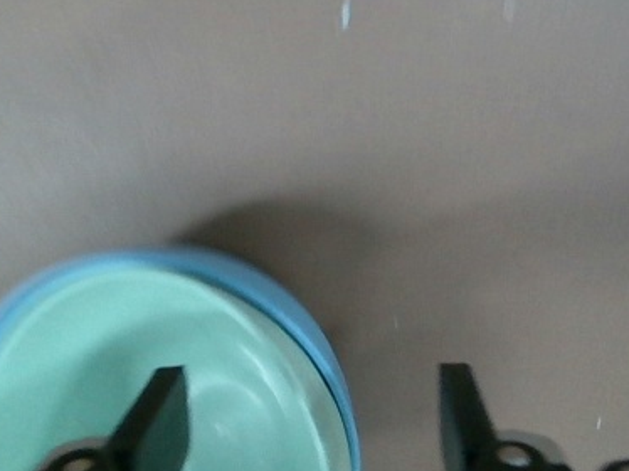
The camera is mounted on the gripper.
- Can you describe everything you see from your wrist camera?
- A pale green round dish sits inside a slightly larger blue one at the lower left, on a plain greyish-brown surface. My two black gripper fingers reach in from the bottom edge, one of them in front of the dishes. The rest of the surface is mostly empty, with a dark shadow beside the dishes and a few small white marks.
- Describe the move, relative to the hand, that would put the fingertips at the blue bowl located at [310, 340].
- left by 2mm, then up by 2mm, then forward by 29mm
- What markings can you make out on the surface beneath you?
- There are a few small white flecks or streaks on it.
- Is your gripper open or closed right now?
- It is open, with a wide gap between the two fingers.
